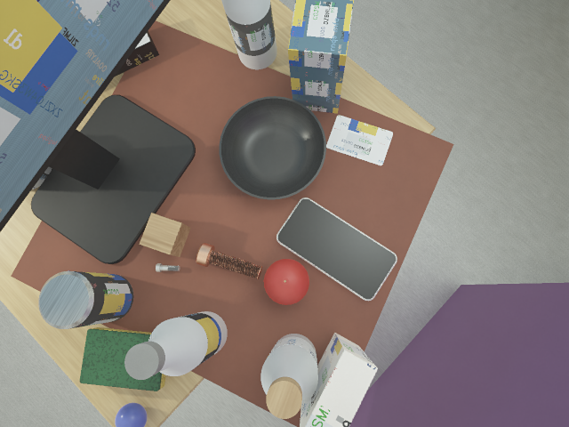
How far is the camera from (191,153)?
2.079 feet

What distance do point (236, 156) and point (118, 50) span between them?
0.674 ft

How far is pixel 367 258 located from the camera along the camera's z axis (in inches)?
23.40

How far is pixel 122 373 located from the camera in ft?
1.874

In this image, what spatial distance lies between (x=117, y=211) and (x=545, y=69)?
4.426 ft

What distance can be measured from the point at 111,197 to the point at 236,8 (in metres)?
0.316

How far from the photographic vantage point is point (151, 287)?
0.614 metres

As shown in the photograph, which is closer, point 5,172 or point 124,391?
point 5,172

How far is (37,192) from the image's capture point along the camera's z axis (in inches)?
25.10

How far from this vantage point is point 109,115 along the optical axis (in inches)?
25.66

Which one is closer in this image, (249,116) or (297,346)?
(297,346)

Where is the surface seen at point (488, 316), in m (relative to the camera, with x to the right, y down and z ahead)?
(0.427, 0.215, 0.904)

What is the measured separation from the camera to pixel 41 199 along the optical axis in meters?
0.635

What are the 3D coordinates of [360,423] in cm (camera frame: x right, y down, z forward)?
(18.5, 51.2, 105.2)

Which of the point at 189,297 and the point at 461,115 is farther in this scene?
the point at 461,115

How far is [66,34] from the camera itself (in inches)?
16.42

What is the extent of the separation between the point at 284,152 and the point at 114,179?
252 mm
